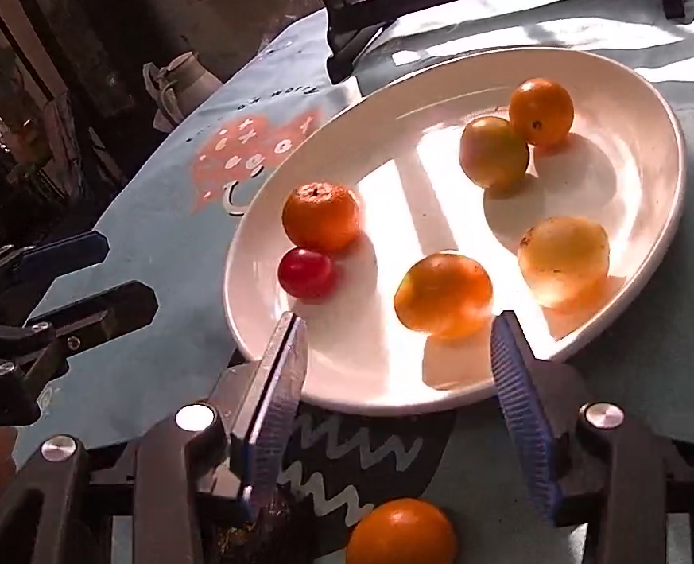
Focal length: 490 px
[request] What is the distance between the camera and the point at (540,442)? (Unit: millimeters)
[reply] 77mm
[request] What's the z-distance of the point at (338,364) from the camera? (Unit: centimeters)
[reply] 23cm
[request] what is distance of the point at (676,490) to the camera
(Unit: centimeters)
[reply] 6cm
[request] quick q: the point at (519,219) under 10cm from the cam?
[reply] No
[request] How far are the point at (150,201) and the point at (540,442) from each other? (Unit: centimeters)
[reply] 49cm
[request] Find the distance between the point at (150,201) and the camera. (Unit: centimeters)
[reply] 49cm
